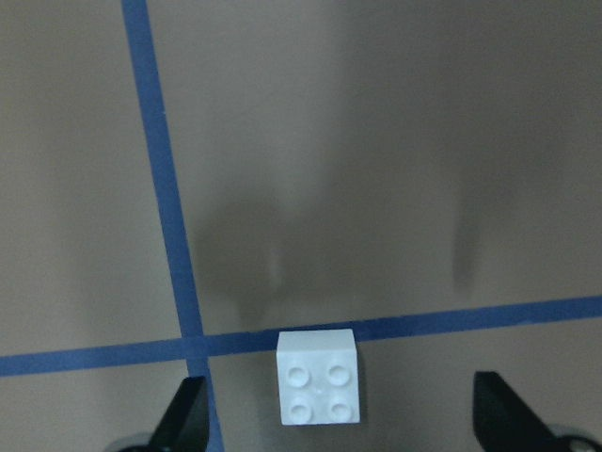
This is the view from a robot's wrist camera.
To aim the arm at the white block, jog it 0.7 centimetres to the left and 0.4 centimetres up.
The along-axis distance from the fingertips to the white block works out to 0.9 centimetres.
